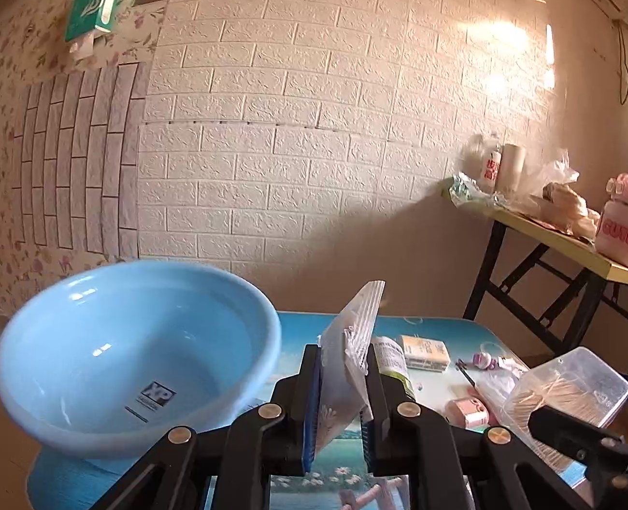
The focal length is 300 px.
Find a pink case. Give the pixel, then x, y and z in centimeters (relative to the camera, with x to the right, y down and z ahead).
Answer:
(468, 410), at (14.7, 14.9, 22.9)

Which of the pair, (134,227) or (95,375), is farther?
(134,227)

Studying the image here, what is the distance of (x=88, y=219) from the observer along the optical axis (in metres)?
0.75

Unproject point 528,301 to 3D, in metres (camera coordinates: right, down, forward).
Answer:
(0.863, 0.174, 0.966)

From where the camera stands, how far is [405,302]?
940 millimetres

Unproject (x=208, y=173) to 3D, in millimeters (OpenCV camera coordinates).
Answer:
(-288, -224, 752)

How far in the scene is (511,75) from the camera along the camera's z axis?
2.253 feet

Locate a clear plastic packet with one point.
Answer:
(352, 335)

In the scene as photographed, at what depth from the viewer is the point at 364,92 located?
709mm

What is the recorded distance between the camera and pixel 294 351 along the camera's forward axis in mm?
347

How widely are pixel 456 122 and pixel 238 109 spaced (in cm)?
61.4

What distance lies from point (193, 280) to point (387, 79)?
718 millimetres

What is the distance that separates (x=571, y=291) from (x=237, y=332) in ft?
2.40

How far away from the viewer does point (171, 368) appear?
275 millimetres

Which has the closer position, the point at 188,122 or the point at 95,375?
the point at 95,375

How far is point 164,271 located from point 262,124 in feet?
1.80

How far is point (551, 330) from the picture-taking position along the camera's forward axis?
0.55 meters

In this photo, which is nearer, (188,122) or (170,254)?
(188,122)

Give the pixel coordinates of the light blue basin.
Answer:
[132, 349]

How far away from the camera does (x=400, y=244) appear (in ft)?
2.85
